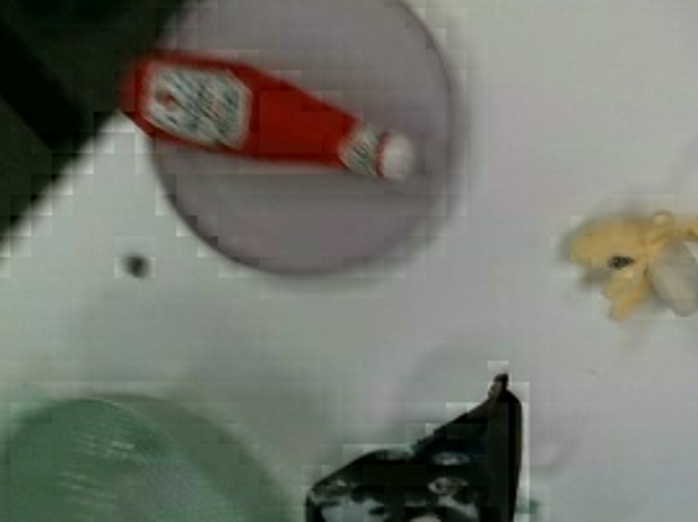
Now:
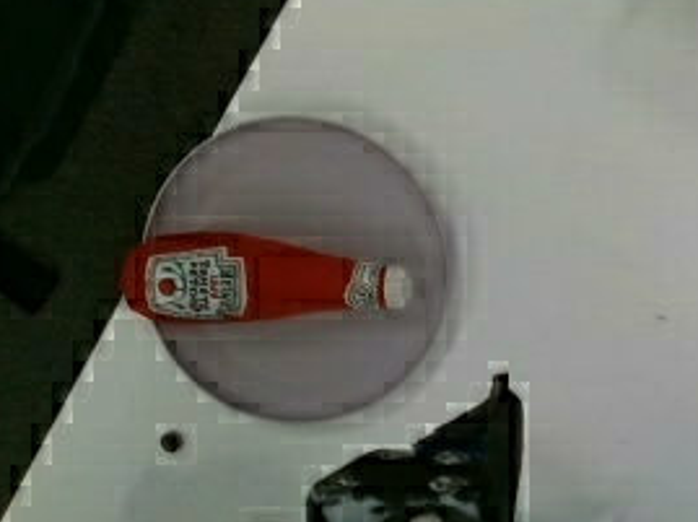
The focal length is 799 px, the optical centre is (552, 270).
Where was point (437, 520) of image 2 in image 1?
on the gripper
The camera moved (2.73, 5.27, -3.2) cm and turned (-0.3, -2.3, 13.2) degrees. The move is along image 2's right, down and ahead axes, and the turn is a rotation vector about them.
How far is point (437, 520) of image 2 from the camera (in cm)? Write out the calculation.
In image 1: it moves with the camera, so can't triangulate
Depth by eye ≈ 10.1 cm
